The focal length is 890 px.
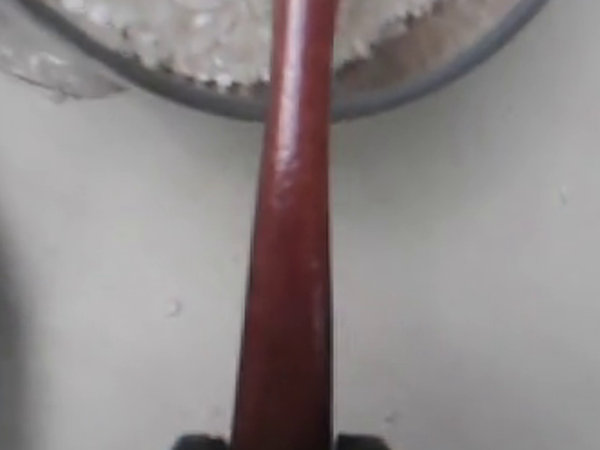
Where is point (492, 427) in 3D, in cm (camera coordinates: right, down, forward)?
(5.8, 6.1, 27.0)

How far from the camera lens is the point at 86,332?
195 millimetres

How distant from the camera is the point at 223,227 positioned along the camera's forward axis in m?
0.207

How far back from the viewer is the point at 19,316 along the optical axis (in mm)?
186

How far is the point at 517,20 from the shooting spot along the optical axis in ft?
0.499

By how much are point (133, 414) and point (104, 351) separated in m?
0.018

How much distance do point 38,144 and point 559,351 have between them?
174 millimetres

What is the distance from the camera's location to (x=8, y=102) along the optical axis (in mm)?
176

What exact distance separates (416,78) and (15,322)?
0.099 m

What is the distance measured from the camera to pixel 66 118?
182 mm

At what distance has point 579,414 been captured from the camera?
11.43 inches

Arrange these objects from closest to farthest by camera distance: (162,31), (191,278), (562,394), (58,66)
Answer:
(162,31), (58,66), (191,278), (562,394)

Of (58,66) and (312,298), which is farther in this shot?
(58,66)

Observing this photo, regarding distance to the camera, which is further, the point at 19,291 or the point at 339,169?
the point at 339,169

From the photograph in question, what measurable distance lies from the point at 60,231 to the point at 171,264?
0.088 feet

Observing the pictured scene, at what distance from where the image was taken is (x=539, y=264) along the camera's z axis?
265mm

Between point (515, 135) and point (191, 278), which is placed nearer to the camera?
point (191, 278)

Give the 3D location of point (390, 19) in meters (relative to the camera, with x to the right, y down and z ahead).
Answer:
(0.015, -0.035, 0.154)

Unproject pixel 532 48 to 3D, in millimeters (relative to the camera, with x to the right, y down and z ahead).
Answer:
(63, -48, 245)

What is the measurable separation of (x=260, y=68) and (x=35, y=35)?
5.7 cm

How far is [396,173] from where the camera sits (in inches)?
9.05

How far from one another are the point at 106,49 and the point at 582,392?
0.724 feet

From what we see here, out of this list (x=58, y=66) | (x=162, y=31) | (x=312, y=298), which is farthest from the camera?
(x=58, y=66)
